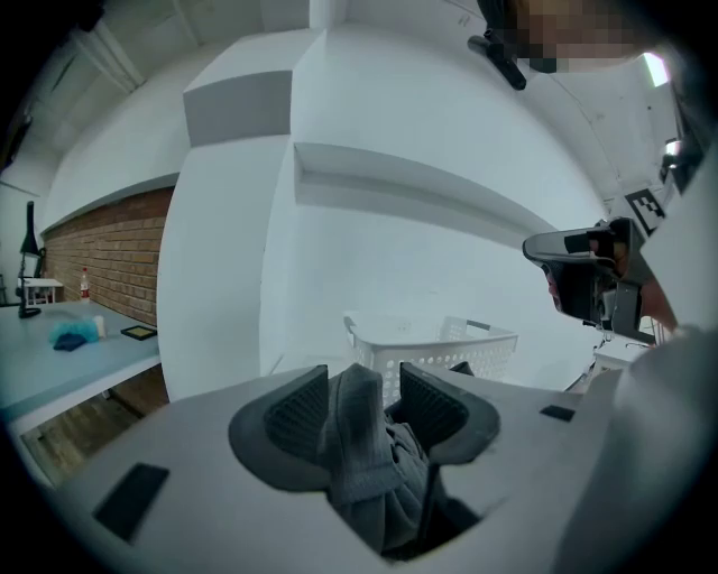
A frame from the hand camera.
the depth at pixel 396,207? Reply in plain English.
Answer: It's about 62.1 cm away.
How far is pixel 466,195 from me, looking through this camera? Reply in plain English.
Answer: 61.0 cm from the camera.
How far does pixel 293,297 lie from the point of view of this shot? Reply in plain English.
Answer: I'd say 56.1 cm.
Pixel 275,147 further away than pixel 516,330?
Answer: No
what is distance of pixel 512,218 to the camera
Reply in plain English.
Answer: 68.9 cm or so.
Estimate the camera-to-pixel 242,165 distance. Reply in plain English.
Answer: Close to 36.0 cm.
